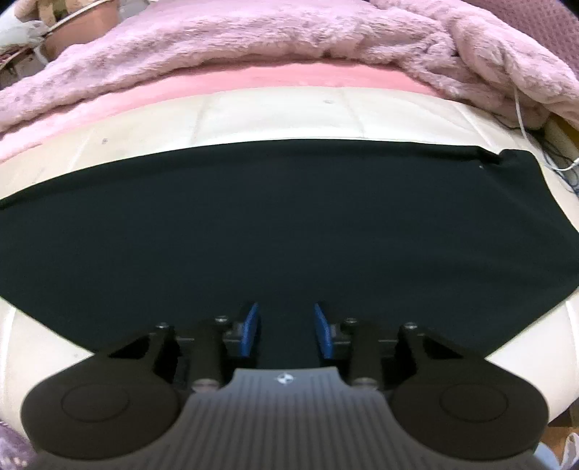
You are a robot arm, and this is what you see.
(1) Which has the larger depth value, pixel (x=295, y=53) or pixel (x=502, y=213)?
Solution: pixel (x=295, y=53)
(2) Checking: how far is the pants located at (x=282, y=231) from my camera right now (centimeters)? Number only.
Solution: 20.7
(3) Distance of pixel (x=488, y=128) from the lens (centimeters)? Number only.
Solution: 30.4
